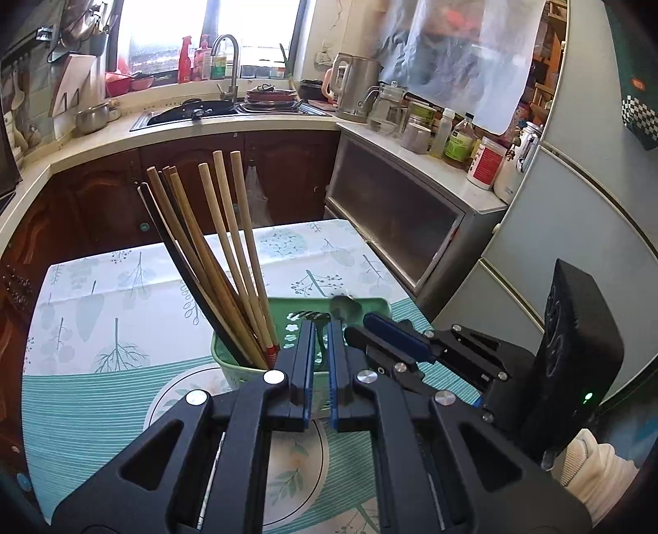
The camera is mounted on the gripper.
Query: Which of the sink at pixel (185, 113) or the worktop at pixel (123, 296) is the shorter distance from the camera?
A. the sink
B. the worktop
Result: B
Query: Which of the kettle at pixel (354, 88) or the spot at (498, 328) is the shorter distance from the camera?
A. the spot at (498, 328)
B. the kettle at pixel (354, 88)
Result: A
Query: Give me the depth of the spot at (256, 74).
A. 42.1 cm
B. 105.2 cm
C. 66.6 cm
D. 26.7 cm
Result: B
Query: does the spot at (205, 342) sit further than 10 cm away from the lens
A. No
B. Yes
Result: B
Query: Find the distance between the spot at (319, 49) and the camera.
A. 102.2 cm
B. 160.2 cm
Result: A
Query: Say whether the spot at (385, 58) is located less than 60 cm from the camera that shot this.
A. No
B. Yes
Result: A
